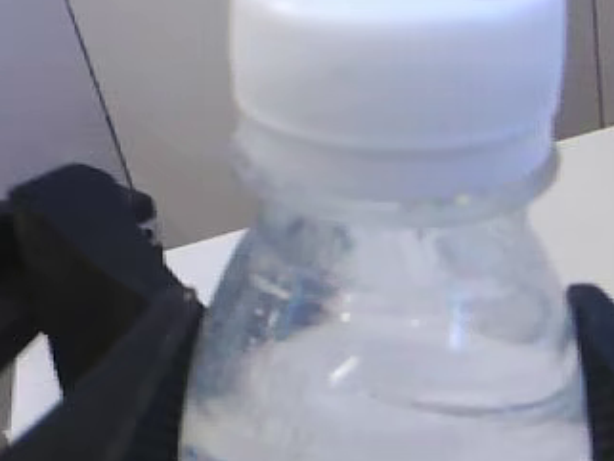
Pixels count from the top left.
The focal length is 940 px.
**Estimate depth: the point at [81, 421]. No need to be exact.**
about 0.09 m

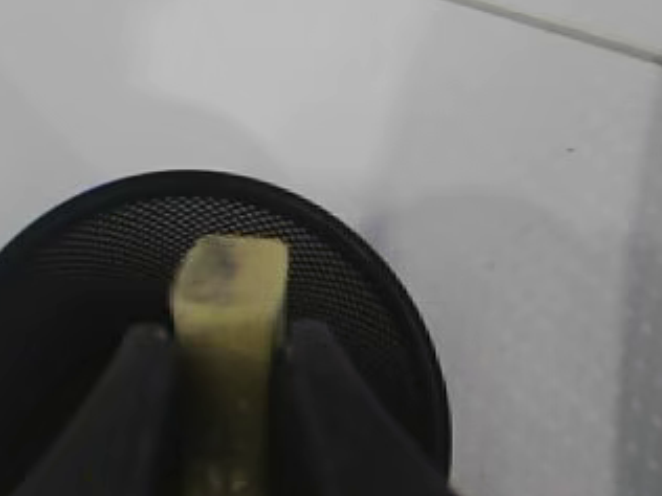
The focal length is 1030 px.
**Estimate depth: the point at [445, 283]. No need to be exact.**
about 0.29 m

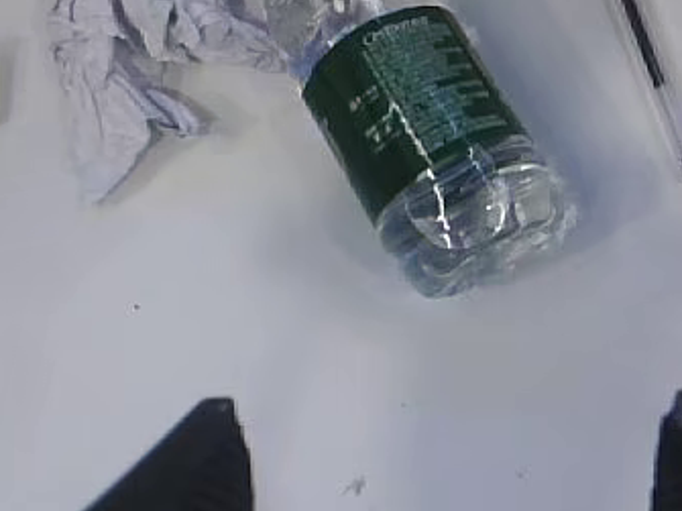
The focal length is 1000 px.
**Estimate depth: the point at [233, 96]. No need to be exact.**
about 0.39 m

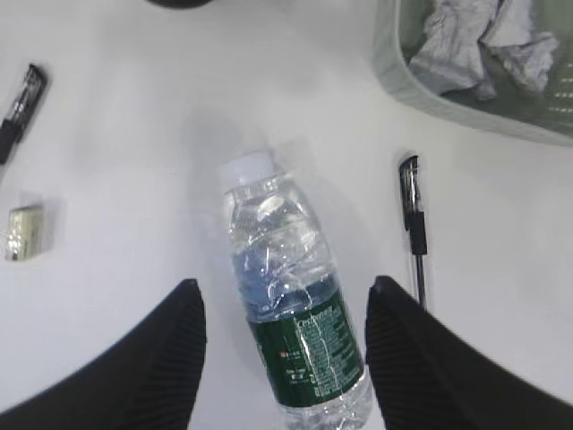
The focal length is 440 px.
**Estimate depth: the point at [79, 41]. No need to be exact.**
about 0.28 m

